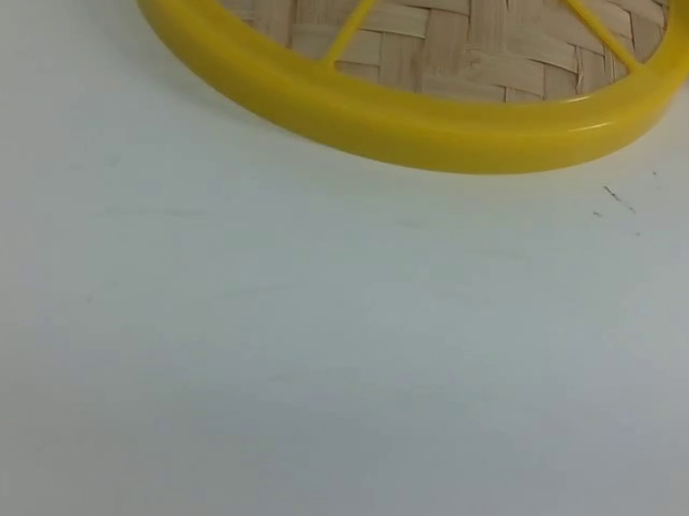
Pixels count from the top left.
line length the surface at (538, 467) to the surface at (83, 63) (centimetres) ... 19.3
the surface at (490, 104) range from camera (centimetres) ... 31.1
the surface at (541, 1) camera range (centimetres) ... 34.0
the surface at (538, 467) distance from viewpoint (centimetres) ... 24.1
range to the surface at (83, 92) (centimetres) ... 30.9
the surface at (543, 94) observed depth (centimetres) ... 31.8
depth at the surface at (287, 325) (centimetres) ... 25.9
